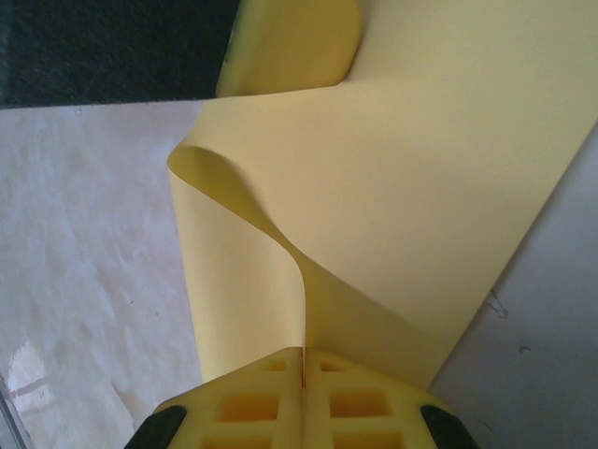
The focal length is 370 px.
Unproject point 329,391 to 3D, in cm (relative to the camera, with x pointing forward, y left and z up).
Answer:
(7.0, -0.6, -3.1)

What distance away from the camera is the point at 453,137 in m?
0.075

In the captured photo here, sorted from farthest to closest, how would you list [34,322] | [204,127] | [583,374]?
[34,322] → [204,127] → [583,374]

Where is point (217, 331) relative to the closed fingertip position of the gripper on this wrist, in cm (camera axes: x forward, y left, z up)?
(2.1, 2.6, 0.3)

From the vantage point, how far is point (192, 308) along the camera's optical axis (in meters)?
0.122

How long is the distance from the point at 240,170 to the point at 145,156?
51 millimetres

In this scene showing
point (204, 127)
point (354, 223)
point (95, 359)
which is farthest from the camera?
point (95, 359)

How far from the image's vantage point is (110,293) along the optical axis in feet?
0.500

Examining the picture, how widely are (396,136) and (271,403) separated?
6.2 cm

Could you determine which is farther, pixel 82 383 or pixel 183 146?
pixel 82 383

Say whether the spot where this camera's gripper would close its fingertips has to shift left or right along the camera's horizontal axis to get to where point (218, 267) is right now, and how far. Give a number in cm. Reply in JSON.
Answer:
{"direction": "left", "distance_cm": 2.6}

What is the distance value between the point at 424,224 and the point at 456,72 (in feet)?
0.104

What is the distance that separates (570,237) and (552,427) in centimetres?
3.4

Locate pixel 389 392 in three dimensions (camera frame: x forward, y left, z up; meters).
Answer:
(0.069, -0.017, -0.031)

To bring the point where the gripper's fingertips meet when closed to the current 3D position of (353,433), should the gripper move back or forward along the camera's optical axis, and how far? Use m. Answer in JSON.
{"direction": "back", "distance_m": 0.035}

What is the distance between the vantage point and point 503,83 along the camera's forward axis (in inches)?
2.76

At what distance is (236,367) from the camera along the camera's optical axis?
0.110 meters

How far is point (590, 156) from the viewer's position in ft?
0.206

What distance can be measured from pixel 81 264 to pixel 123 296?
0.123ft

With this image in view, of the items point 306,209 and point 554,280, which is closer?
point 554,280

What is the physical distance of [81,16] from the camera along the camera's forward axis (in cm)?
5.0

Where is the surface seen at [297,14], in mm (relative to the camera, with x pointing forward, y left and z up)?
(63, 0, 37)

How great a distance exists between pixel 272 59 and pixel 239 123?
4.8 cm

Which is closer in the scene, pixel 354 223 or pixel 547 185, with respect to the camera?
pixel 547 185

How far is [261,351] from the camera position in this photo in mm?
105

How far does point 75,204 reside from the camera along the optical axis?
17.1 centimetres

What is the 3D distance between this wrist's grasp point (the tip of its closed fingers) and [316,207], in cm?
4.1
